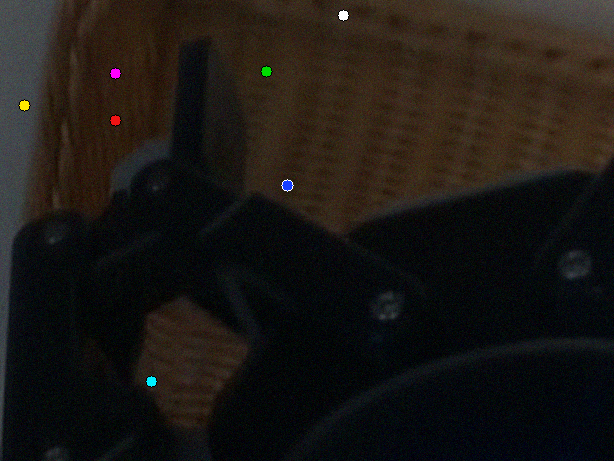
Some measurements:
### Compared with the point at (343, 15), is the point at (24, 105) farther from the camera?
Yep

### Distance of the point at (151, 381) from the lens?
0.481m

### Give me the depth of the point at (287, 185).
0.472m

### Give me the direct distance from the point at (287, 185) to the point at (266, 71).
0.047m

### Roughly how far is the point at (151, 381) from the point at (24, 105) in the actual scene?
0.112m

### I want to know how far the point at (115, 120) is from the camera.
0.431m

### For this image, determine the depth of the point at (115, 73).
0.417m

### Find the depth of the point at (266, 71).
0.447m

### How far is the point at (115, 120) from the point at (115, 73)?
0.020m

